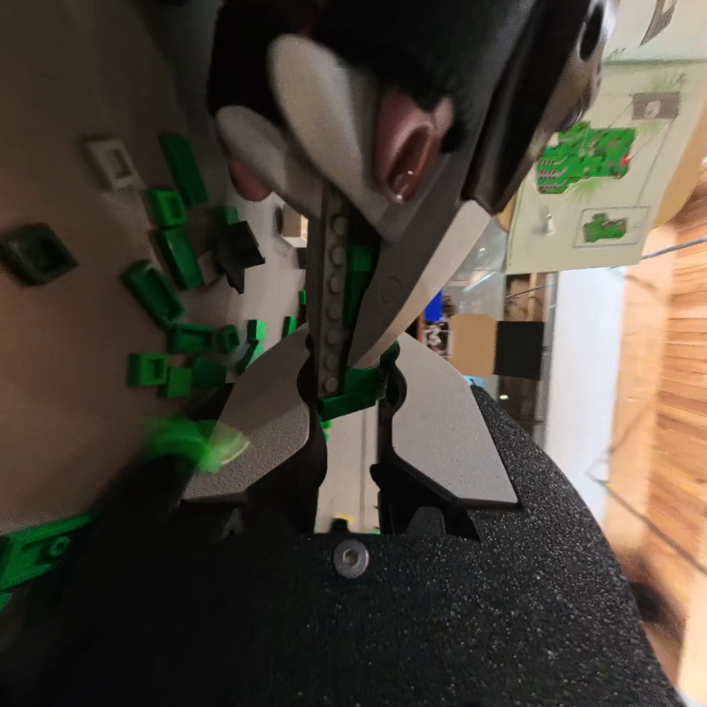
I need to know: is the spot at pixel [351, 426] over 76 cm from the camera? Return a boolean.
False

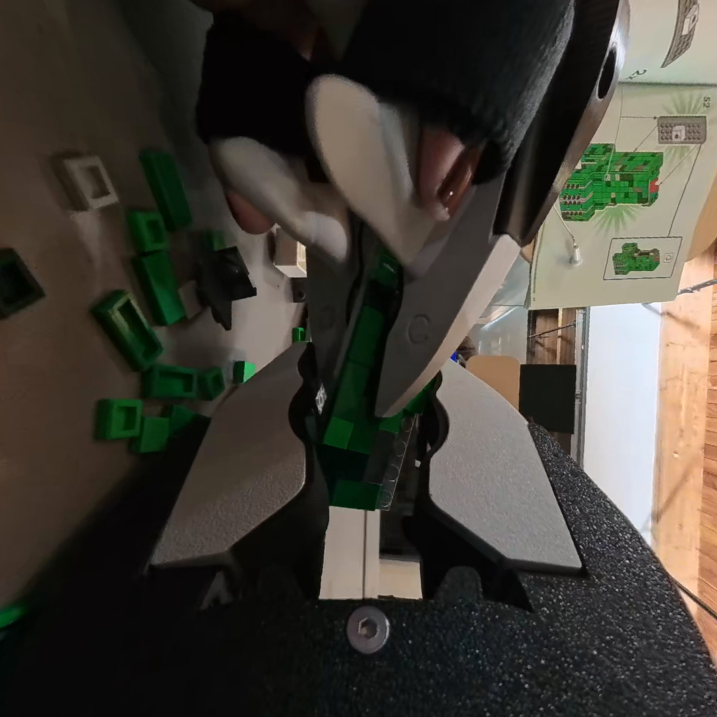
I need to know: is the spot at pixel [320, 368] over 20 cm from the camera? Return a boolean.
False

